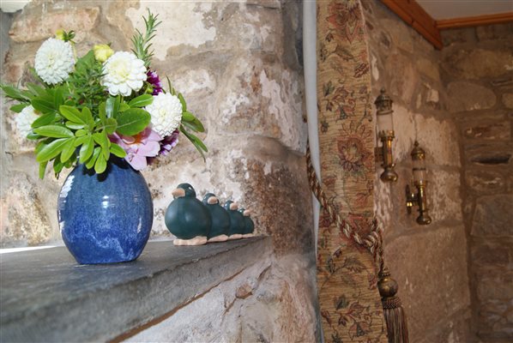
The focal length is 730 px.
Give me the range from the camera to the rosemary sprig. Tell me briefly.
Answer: I'd estimate 4.2 ft.
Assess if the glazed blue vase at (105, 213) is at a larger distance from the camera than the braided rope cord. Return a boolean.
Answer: False
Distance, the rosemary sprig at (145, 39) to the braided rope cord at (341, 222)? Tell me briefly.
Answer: Best guess: 2.4 ft.
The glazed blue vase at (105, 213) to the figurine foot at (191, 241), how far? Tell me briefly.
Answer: My estimate is 1.0 ft.
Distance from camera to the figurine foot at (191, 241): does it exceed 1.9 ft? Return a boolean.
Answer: True
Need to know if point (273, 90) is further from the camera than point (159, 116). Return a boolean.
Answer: True
